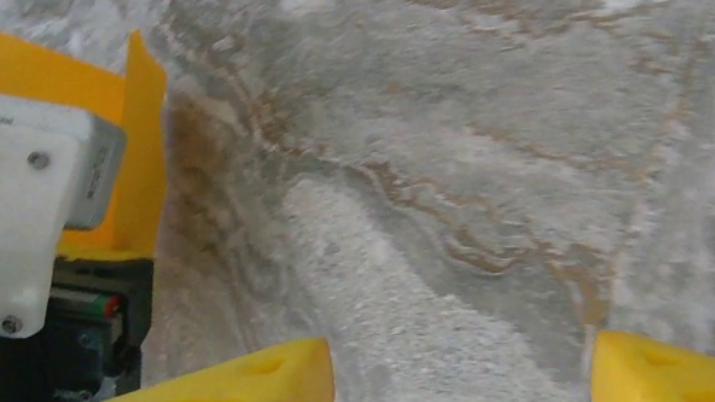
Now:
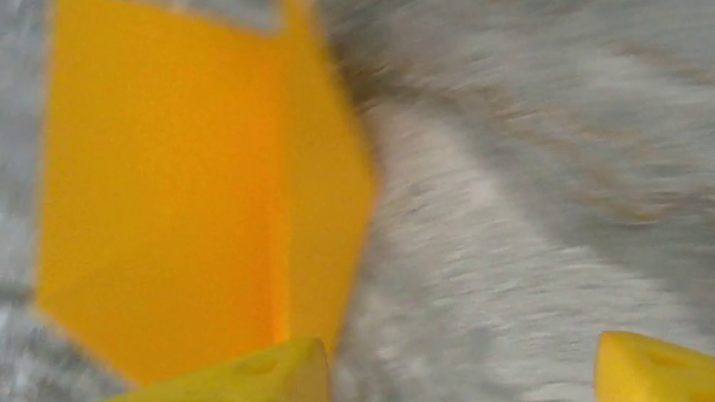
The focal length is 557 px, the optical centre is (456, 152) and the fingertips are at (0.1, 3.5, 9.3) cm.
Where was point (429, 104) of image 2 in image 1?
[340, 178]
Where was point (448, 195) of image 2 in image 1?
[352, 254]
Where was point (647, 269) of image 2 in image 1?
[501, 312]
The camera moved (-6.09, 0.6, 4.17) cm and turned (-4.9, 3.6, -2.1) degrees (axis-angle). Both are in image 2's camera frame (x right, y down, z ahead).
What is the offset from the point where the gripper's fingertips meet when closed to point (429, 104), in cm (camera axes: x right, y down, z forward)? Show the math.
In image 1: (340, 178)
Lens distortion: small
Without the rotation = (340, 178) rotated by (4.9, -3.6, 2.1) degrees = (303, 125)
Disparity in x = 303 - 429 = -126 px
Pixels from centre = 303 - 456 = -153 px
Depth = (focal length × move right - pixels from centre × move ahead) / disparity = (557 × (-6.09) - (-153) × 4.17) / (-126) = (-3392.13 - (-638.01)) / (-126) = -2754.12 / (-126) = 21.9 cm
Right of the camera = (x - centre x) × depth / focal length = (429 - 456) × 21.9 / 557 = -1.1 cm
Down from the camera = (y - centre y) × depth / focal length = (104 - 152) × 21.9 / 557 = -1.9 cm
From the fingertips = (right, down, depth) - fingertips = (-1.1, -1.9, 21.9) - (0.1, 3.5, 9.3) = (-1.2, -5.4, 12.6) cm
If I closed now, would that point be between the fingertips? no
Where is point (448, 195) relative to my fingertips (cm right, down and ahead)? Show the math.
In image 1: (352, 254)
Lens distortion: small
Without the rotation = (352, 254) rotated by (4.9, -3.6, 2.1) degrees = (314, 202)
Disparity in x = 314 - 448 = -134 px
Pixels from centre = 314 - 456 = -142 px
Depth = (focal length × move right - pixels from centre × move ahead) / disparity = (557 × (-6.09) - (-142) × 4.17) / (-134) = (-3392.13 - (-592.14)) / (-134) = -2799.99 / (-134) = 20.9 cm
Right of the camera = (x - centre x) × depth / focal length = (448 - 456) × 20.9 / 557 = -0.3 cm
Down from the camera = (y - centre y) × depth / focal length = (195 - 152) × 20.9 / 557 = 1.6 cm
From the fingertips = (right, down, depth) - fingertips = (-0.3, 1.6, 20.9) - (0.1, 3.5, 9.3) = (-0.4, -1.9, 11.6) cm
If I closed now, would that point be between the fingertips? no
